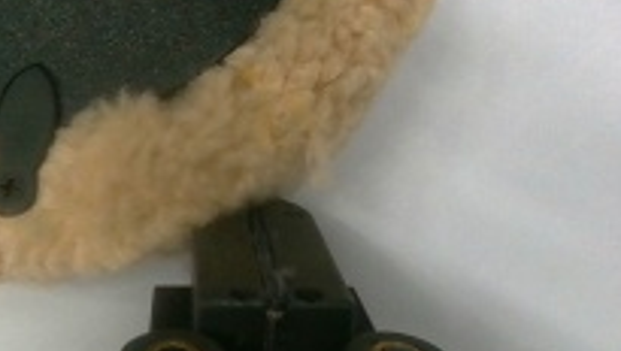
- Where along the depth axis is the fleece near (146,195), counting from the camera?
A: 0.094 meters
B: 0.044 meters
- A
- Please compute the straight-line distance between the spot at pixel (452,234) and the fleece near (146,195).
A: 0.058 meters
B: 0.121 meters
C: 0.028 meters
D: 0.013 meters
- A
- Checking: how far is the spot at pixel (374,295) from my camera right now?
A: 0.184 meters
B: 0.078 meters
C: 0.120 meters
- C
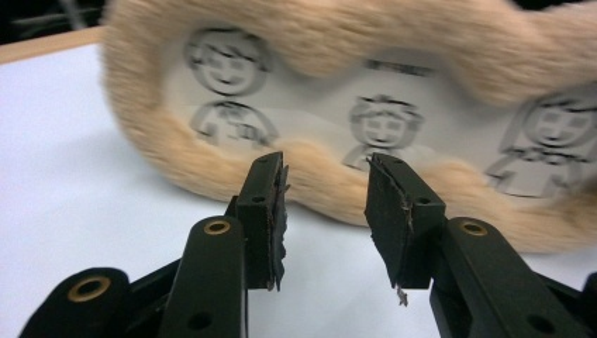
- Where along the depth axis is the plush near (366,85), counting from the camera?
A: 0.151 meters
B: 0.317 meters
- A
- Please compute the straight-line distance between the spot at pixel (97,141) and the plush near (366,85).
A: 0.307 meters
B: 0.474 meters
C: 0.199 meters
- C
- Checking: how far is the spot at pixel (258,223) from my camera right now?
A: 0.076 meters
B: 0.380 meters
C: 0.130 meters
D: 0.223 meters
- A
